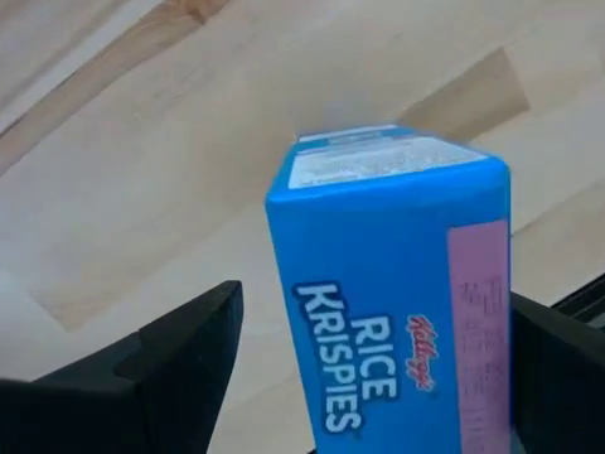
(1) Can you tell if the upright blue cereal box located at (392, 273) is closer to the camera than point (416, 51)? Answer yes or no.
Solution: Yes
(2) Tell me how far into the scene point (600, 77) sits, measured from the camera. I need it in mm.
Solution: That's 183 mm.
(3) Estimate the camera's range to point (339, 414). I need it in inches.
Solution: That's 3.4 in.
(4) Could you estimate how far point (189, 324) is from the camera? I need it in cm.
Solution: Maybe 7.7 cm.
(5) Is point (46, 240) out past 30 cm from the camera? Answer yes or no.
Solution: No
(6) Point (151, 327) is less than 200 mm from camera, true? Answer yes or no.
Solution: Yes
